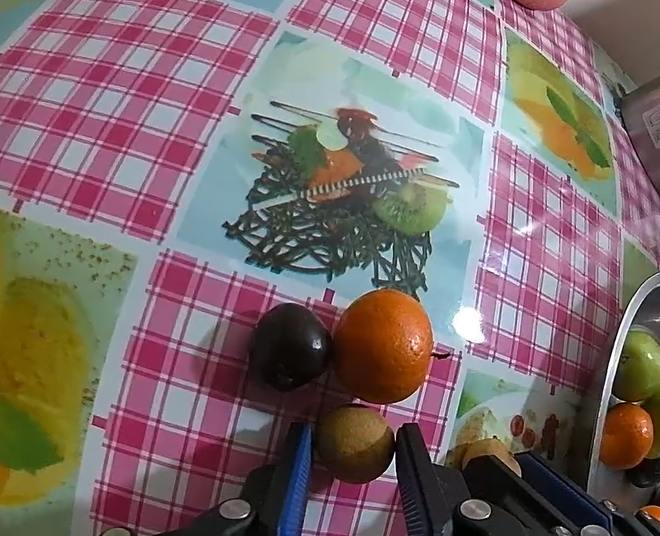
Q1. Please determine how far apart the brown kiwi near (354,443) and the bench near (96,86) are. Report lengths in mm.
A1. 167 mm

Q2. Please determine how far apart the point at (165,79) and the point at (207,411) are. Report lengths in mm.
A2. 130 mm

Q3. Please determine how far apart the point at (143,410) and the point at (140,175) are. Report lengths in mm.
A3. 81 mm

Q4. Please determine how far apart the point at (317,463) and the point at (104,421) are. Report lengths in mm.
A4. 74 mm

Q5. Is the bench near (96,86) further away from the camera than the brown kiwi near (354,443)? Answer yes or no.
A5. Yes

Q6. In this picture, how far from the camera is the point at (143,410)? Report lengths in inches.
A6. 4.4 in

